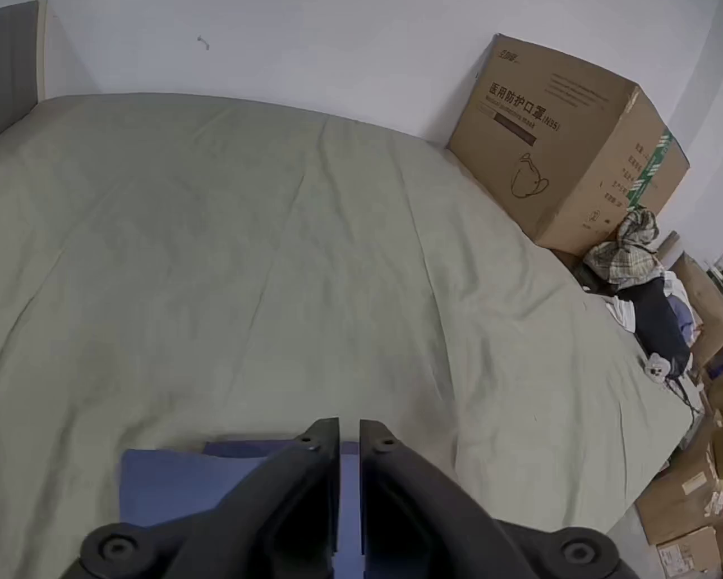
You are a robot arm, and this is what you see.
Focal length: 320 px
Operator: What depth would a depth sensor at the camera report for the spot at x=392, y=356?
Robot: I'd say 13.4 in.
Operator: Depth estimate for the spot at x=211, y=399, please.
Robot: Around 9.6 in.
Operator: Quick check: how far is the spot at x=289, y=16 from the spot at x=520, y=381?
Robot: Looks like 41.5 in.
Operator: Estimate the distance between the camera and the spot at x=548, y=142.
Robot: The spot at x=548, y=142 sits about 27.5 in away.
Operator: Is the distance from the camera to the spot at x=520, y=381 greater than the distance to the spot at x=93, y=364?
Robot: yep
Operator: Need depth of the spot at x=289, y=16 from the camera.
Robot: Its depth is about 27.1 in.
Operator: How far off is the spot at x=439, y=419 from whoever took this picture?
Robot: The camera is 11.9 in from the spot at x=439, y=419.
